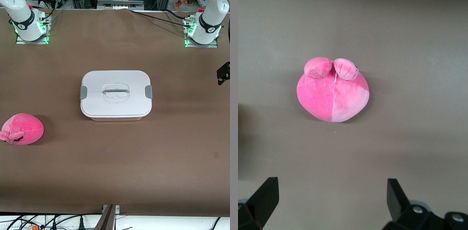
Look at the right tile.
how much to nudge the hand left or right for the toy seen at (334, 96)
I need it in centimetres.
1.5 centimetres left
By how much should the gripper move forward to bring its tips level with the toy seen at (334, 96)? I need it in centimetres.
26.4 centimetres
